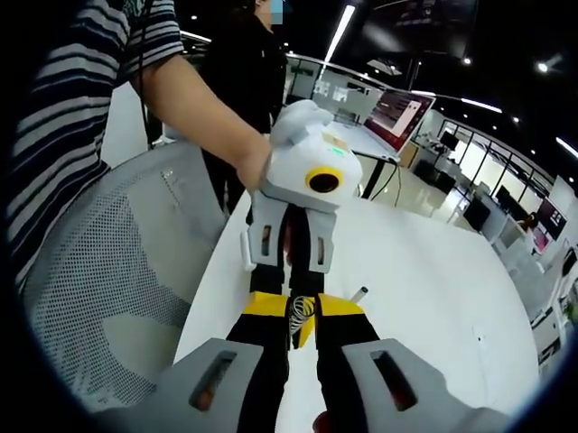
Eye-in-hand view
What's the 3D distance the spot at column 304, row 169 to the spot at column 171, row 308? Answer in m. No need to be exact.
As the crow flies, the spot at column 304, row 169 to the spot at column 171, row 308 is 0.25 m.
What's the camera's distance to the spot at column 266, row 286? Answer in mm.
From the lens, the spot at column 266, row 286 is about 137 mm away.
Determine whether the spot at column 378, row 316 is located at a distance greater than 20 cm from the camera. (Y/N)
Y
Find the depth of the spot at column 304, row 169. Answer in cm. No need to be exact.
Along the camera's viewing axis, the spot at column 304, row 169 is 14 cm out.
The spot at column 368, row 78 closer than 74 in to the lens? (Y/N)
N
